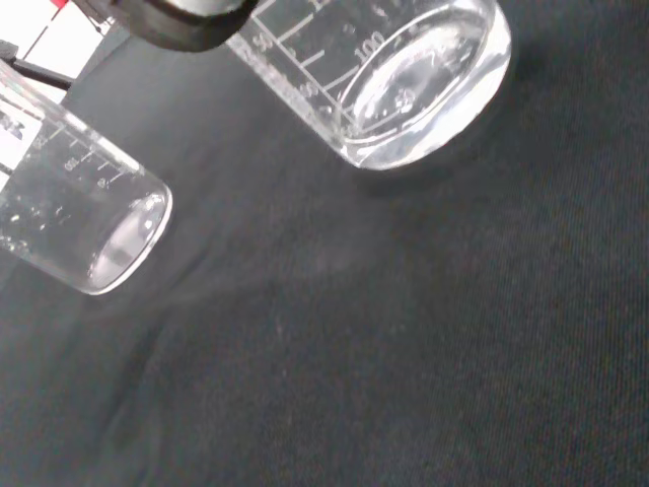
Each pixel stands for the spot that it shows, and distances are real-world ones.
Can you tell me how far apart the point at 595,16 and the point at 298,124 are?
0.379ft

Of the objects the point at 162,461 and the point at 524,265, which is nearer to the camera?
the point at 524,265

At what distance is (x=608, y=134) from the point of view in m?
0.136

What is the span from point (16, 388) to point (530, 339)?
245 millimetres

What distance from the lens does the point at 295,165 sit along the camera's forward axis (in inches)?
8.88

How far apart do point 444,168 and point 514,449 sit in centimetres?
8.1

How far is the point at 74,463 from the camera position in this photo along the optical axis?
0.679 ft

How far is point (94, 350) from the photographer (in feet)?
0.813

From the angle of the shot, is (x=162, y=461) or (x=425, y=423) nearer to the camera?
(x=425, y=423)

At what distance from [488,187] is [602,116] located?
0.029m

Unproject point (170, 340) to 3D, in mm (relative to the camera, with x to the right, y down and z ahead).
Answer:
(-53, 33, 212)

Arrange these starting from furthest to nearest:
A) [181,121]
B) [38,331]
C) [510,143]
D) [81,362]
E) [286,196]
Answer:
[181,121], [38,331], [81,362], [286,196], [510,143]

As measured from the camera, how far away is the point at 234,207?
0.240 metres

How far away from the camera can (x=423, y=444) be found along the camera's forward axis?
0.121 meters

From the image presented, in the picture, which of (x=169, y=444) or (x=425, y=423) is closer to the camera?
(x=425, y=423)

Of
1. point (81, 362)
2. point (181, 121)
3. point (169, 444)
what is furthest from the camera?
point (181, 121)

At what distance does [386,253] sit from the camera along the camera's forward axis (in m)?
0.162

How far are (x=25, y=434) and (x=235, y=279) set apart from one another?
0.377ft

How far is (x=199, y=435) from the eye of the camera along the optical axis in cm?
17.0

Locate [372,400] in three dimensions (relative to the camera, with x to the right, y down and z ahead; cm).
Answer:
(1.0, 3.4, 13.6)

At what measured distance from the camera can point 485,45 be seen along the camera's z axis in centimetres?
16.2

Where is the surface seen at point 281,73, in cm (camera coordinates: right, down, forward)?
(-1.2, -4.5, 16.3)
